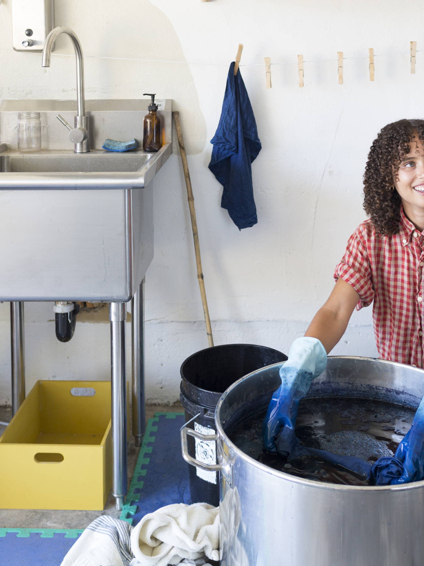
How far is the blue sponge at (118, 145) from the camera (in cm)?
285.9
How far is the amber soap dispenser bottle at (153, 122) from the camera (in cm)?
282.6
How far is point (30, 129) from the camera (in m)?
2.89
